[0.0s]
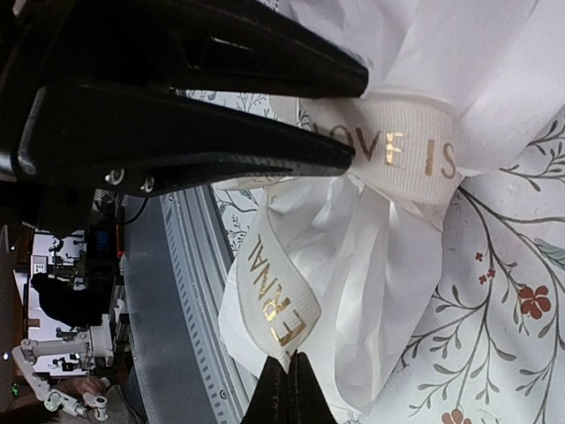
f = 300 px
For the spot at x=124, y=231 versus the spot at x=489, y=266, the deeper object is the spot at x=124, y=231.
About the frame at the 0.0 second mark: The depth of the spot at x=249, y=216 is 262mm.
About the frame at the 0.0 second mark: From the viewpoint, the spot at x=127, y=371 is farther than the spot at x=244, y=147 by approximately 735mm.
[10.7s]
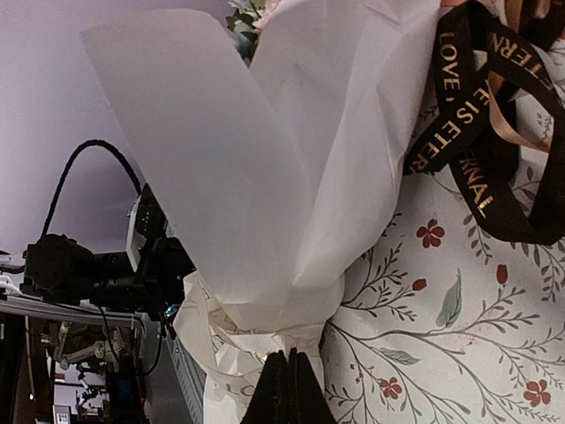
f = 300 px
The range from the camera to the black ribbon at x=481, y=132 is 131mm.
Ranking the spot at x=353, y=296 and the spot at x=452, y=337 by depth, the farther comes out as the spot at x=353, y=296.
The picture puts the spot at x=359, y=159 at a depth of 140mm.
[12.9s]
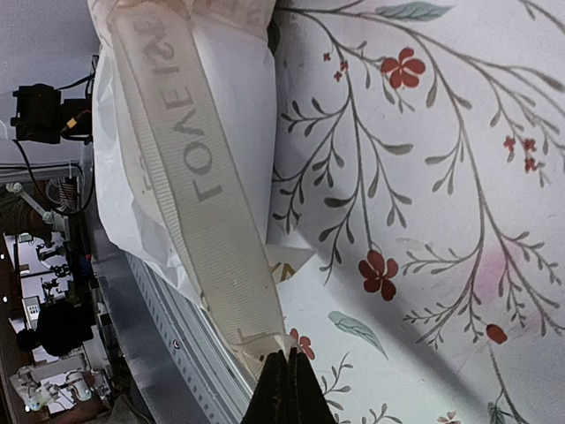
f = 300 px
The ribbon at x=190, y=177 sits 91mm from the camera.
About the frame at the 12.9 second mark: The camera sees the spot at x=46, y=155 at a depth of 582mm.
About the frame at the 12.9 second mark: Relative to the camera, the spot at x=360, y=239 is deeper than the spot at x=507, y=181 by 40mm.
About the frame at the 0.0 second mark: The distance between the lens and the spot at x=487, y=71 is 68mm.
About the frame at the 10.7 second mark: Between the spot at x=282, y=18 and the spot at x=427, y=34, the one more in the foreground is the spot at x=427, y=34.
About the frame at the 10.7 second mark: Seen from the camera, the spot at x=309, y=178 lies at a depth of 155mm.
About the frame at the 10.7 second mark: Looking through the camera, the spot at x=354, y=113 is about 138mm away.
